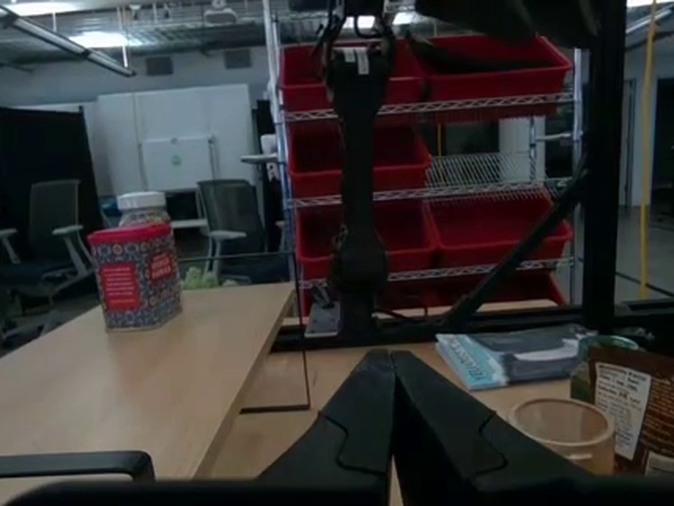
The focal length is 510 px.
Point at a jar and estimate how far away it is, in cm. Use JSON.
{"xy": [142, 205], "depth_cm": 45.0}
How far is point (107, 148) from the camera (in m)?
4.660
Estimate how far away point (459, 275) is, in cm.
215.1
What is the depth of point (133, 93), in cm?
454.0
